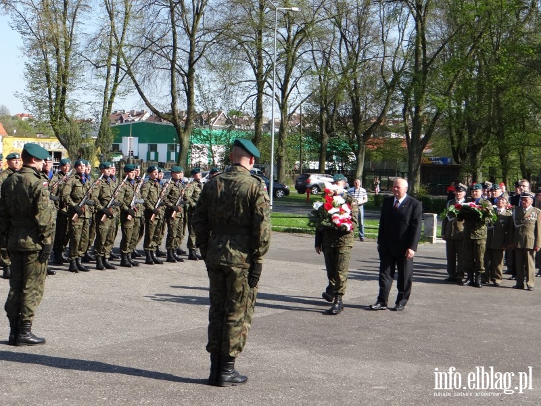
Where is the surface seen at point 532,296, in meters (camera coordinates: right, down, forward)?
(4.58, 1.64, 12.10)

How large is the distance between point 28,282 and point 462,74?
32.5 m

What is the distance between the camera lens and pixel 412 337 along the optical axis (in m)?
8.45

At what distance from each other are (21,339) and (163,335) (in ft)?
5.22

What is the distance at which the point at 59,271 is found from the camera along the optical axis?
13.0 metres

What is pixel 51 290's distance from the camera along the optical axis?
1092 centimetres

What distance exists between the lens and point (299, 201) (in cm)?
4691

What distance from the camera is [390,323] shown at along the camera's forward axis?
9266 millimetres

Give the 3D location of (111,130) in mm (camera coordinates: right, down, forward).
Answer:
(-8677, -3961, 37719)

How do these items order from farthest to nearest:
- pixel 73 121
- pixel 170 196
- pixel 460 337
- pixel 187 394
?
pixel 73 121 → pixel 170 196 → pixel 460 337 → pixel 187 394

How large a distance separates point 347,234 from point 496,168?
32.8 metres

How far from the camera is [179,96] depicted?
40.5m

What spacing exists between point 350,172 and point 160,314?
5670 cm

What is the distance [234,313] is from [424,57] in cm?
3393

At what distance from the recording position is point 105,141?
37250 millimetres

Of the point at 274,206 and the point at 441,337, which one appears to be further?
the point at 274,206

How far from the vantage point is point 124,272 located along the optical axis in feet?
43.5

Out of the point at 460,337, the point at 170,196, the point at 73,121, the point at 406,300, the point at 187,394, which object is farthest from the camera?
the point at 73,121

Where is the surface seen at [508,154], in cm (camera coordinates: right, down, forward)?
(1250, -254, 3641)

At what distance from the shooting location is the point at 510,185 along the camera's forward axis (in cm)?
4716

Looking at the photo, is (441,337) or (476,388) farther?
(441,337)

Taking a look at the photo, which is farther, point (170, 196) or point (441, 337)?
point (170, 196)

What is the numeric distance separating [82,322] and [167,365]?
2.35 m
